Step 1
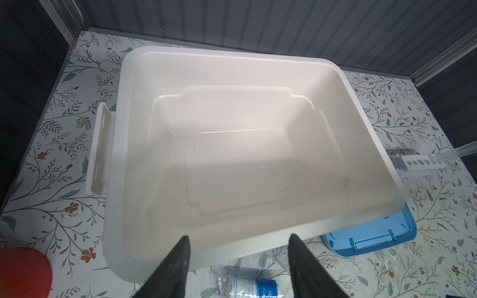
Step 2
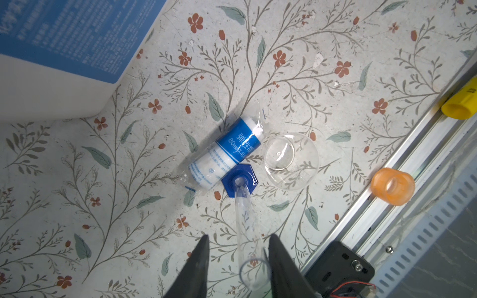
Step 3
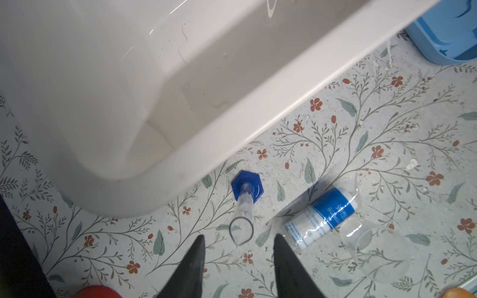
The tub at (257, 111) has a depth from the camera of 5.6 centimeters.
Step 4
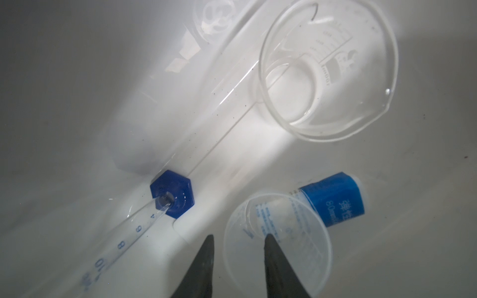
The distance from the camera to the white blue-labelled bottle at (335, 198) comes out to 12.0 centimeters.
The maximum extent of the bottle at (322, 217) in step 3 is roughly 8.1 centimeters.
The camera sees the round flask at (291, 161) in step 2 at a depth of 20.3 centimeters.
